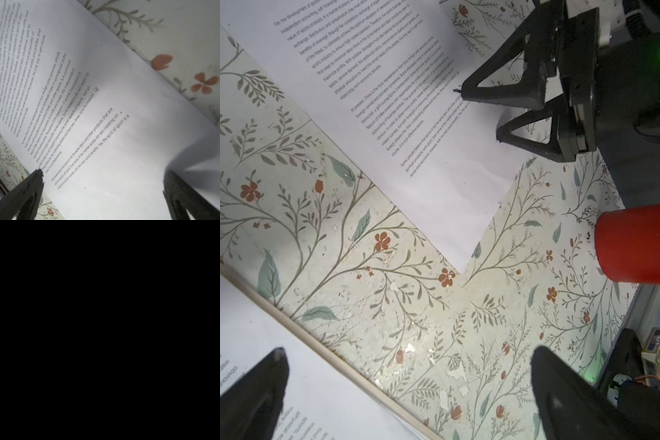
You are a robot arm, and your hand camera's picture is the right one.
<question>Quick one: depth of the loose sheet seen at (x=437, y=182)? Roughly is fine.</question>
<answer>approximately 26 cm</answer>
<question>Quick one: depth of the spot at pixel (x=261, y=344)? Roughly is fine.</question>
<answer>approximately 15 cm</answer>
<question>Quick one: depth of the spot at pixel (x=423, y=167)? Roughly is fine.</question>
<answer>approximately 25 cm</answer>
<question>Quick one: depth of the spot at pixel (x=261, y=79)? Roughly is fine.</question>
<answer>approximately 18 cm</answer>
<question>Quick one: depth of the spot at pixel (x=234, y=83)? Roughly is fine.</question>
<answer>approximately 16 cm</answer>
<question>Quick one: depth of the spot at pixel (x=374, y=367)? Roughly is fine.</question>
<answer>approximately 20 cm</answer>
